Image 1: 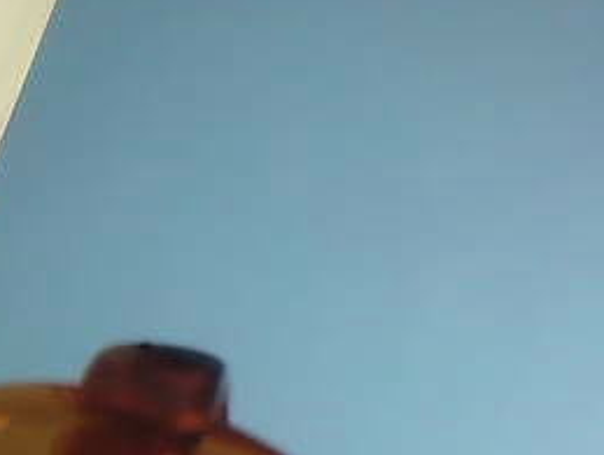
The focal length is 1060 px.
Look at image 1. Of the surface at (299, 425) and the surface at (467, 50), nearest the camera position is the surface at (299, 425).
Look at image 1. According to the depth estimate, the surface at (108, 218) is 181 cm from the camera.
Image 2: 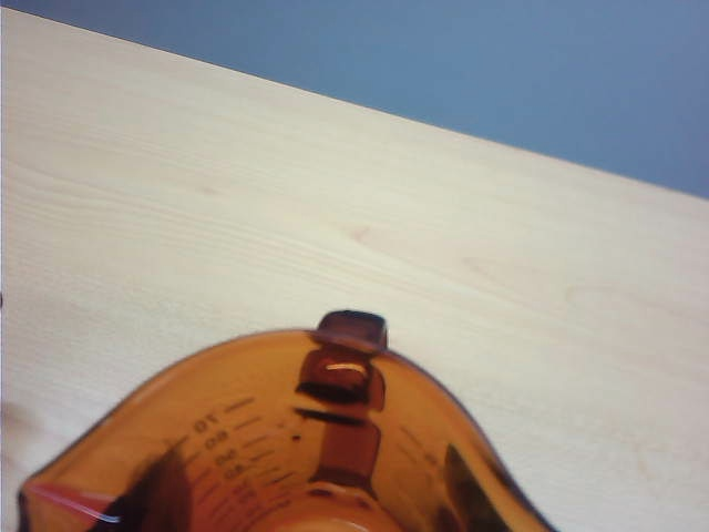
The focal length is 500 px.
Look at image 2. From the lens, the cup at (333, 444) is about 9 cm away.
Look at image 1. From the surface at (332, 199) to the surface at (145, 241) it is 32 cm.
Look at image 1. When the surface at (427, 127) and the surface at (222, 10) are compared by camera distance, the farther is the surface at (222, 10).
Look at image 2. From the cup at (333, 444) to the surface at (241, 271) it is 17 cm.
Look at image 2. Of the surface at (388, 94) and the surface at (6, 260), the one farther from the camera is the surface at (388, 94).
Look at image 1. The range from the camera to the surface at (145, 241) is 177 cm.
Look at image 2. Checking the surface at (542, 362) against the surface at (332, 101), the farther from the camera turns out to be the surface at (332, 101).
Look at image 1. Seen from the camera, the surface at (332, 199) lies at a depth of 174 cm.
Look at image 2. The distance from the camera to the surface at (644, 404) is 24 cm.
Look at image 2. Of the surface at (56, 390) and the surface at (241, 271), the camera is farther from the surface at (241, 271).
